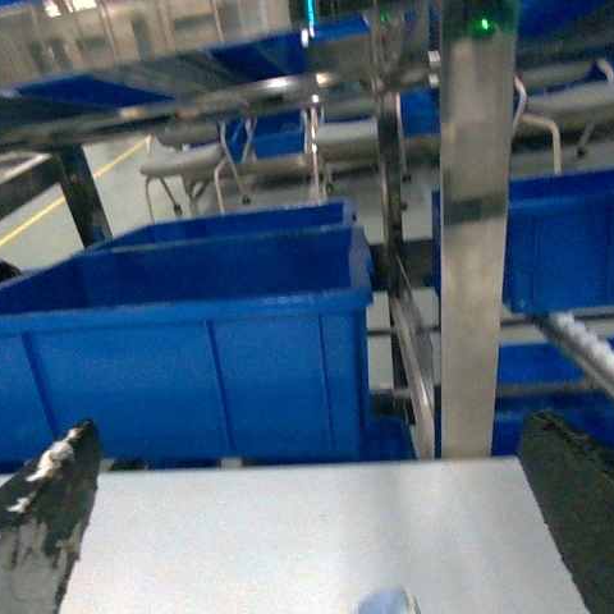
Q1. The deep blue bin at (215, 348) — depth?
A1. About 0.470 m from the camera.

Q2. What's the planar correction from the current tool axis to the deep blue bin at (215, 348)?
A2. Move the gripper 0.058 m left and 0.194 m down.

